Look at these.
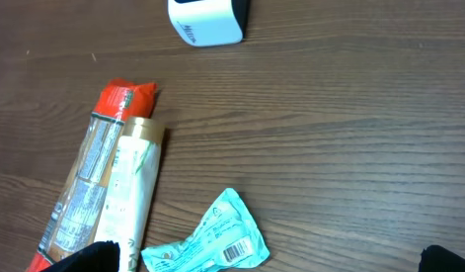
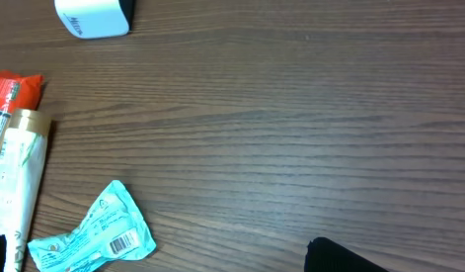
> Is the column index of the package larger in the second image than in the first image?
no
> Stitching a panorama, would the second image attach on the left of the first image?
no
